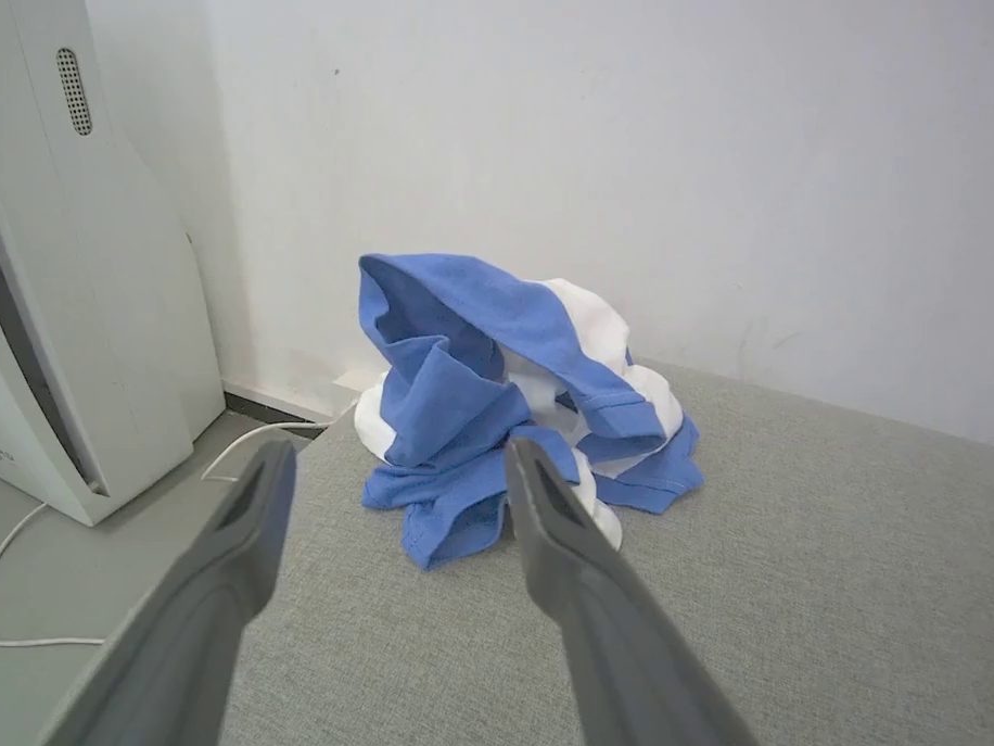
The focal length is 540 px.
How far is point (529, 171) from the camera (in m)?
0.610
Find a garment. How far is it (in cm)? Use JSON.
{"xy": [502, 345], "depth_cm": 26.4}
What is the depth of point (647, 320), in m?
0.624
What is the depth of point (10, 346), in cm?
66.3
